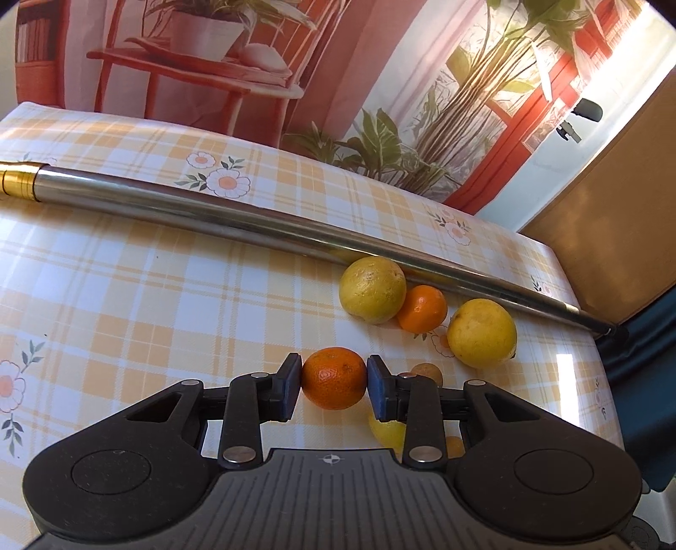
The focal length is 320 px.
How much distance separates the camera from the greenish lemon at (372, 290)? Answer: 22.7 centimetres
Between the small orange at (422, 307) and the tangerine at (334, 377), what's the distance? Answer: 14.1 centimetres
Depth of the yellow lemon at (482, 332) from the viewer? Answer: 23.3 centimetres
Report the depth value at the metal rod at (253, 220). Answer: 23.0 centimetres
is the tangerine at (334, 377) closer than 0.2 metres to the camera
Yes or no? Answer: yes
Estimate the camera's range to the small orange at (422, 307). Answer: 24.6 centimetres
